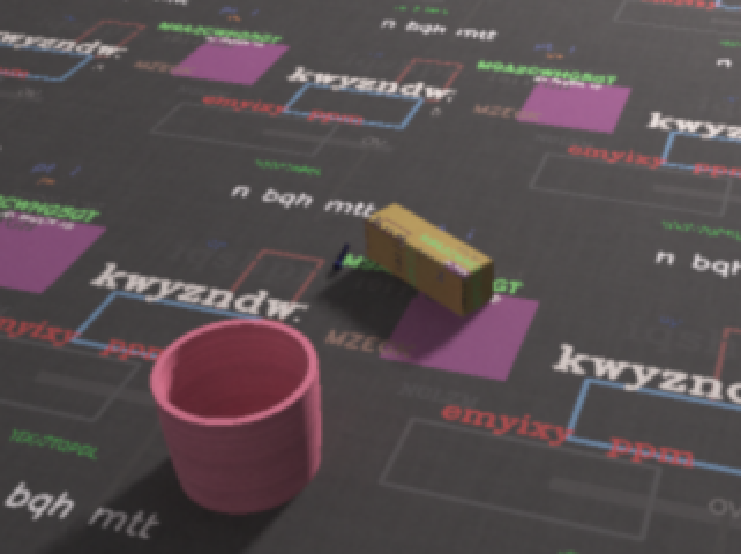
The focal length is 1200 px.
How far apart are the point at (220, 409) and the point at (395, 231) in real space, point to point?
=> 13 cm
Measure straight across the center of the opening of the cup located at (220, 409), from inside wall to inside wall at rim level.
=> 6 cm
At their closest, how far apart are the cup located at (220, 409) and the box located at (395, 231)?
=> 10 cm
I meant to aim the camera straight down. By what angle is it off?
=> 55 degrees
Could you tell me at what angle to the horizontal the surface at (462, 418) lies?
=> 0 degrees
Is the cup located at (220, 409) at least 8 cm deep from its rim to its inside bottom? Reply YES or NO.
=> NO
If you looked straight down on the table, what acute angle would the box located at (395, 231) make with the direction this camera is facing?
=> 37 degrees
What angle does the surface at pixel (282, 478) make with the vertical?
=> 5 degrees
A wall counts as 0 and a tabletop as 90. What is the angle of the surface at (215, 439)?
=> 1 degree
